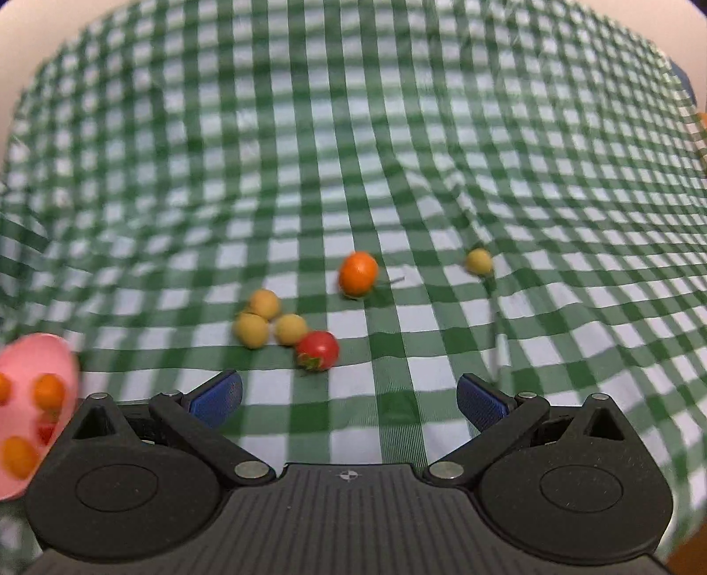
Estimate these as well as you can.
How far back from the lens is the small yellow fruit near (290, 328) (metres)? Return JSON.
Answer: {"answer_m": 0.253}
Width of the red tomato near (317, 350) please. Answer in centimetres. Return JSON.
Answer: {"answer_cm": 3.1}
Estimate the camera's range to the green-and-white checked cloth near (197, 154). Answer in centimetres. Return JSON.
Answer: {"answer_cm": 46.1}
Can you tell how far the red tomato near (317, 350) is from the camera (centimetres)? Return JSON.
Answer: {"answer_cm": 22.8}
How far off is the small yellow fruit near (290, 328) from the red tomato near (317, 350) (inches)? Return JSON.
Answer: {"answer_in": 1.4}
